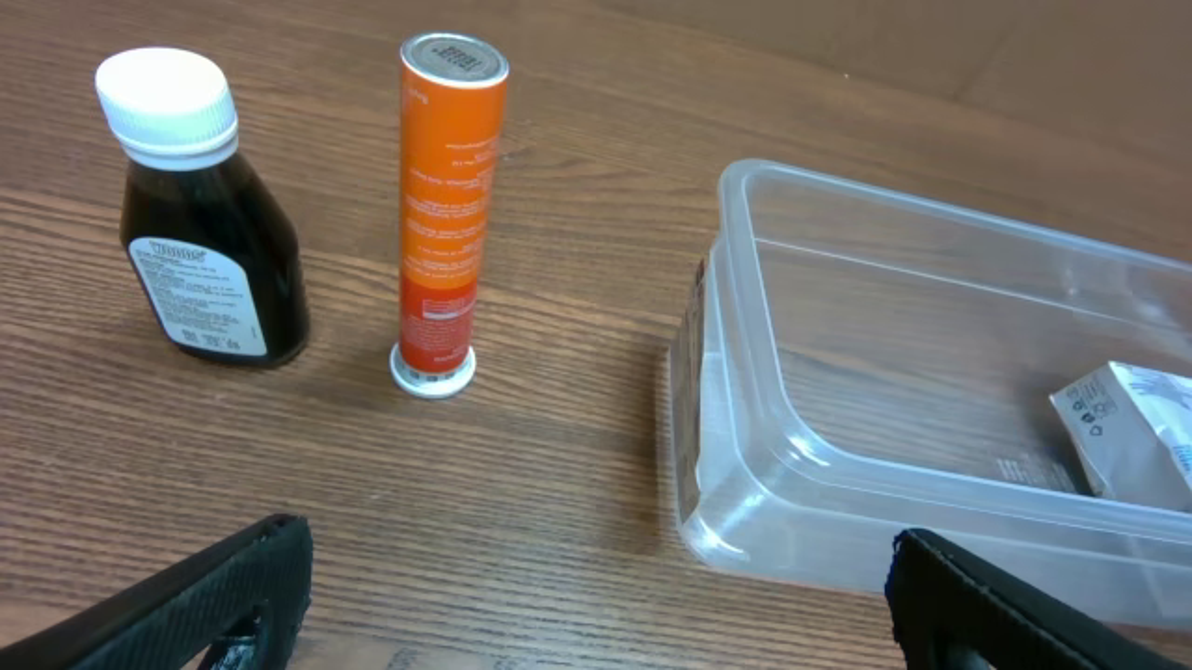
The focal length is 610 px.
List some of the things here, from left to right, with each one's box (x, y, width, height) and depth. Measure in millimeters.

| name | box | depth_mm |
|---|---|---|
| dark bottle | [97, 48, 212, 319] | 186 |
| orange cylindrical tube | [391, 34, 117, 362] | 147 |
| clear plastic bin | [670, 160, 522, 467] | 321 |
| white box | [1050, 363, 142, 149] | 272 |

